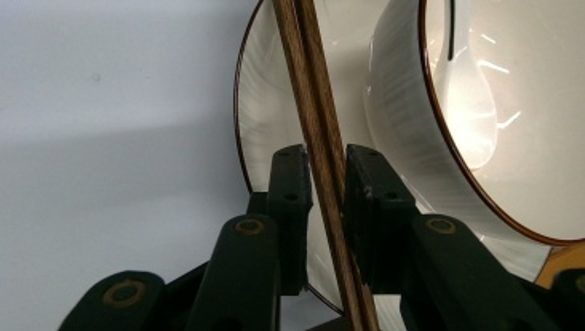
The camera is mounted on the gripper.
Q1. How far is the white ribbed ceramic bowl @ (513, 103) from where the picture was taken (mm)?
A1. around 156 mm

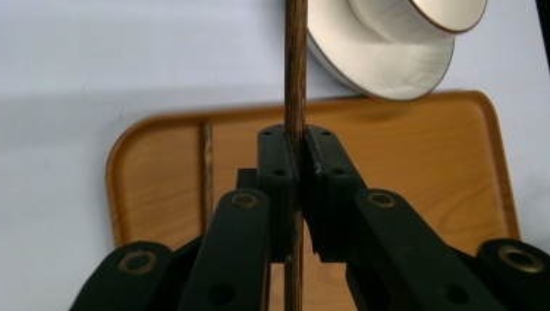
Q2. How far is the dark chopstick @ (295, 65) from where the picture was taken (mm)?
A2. around 88 mm

